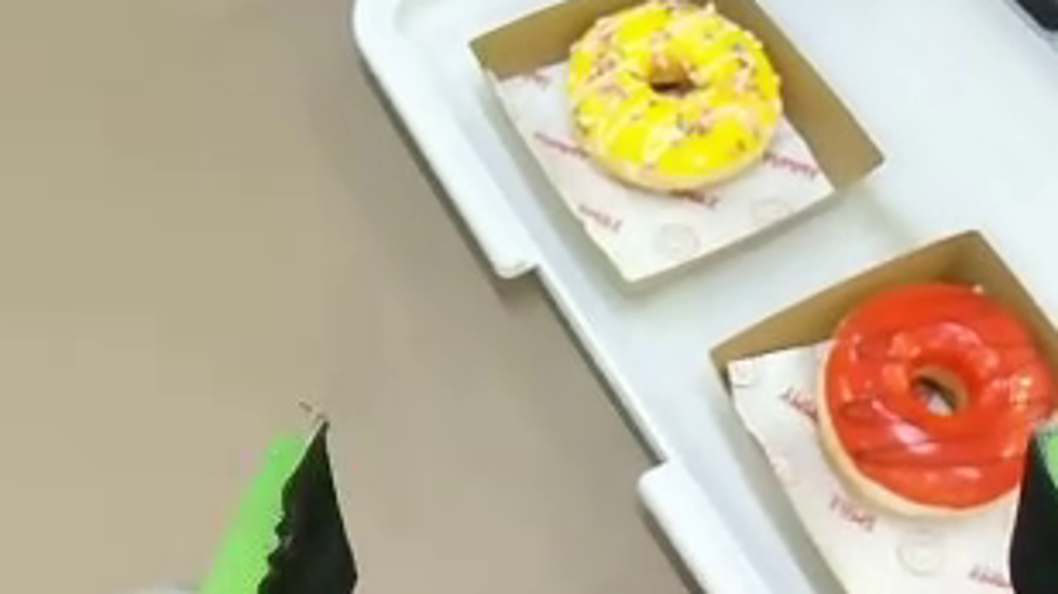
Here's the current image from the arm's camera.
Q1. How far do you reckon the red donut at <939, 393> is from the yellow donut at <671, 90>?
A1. My estimate is 18.3 centimetres.

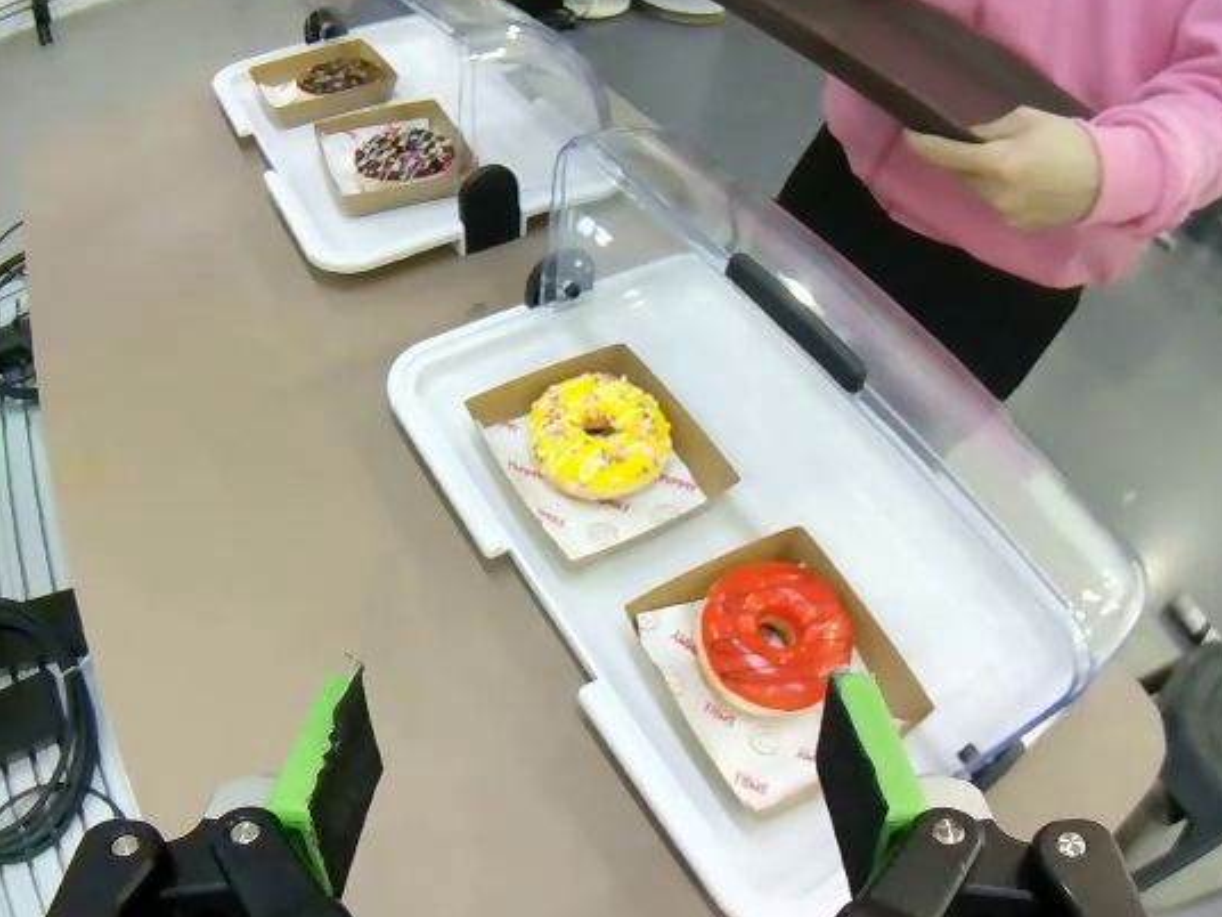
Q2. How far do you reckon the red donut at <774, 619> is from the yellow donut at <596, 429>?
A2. My estimate is 17.4 centimetres.

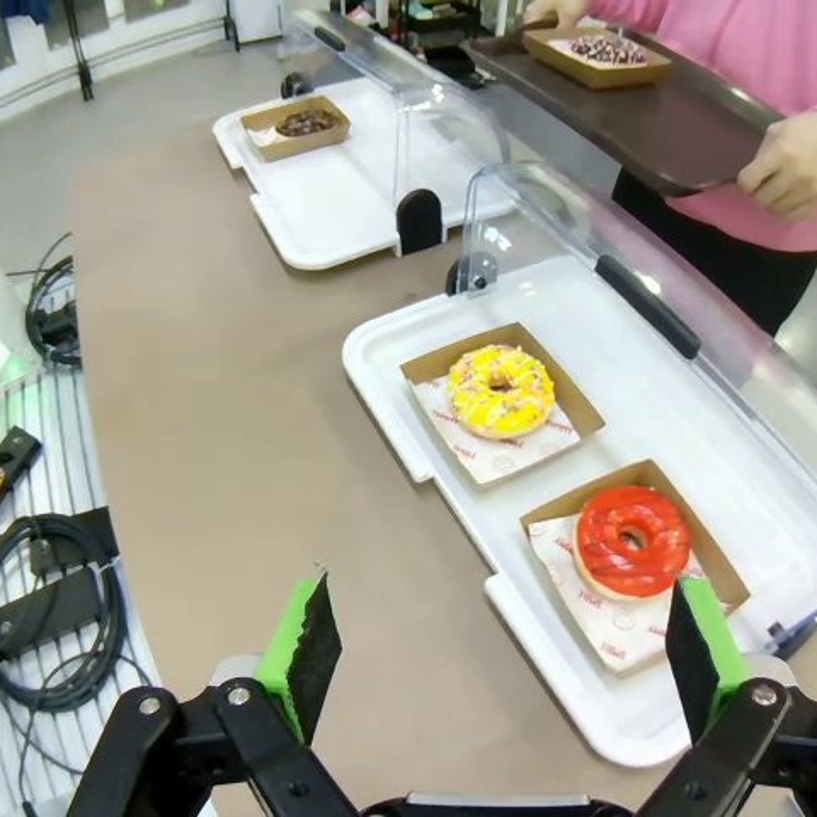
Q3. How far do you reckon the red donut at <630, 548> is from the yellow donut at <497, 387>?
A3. My estimate is 18.3 centimetres.

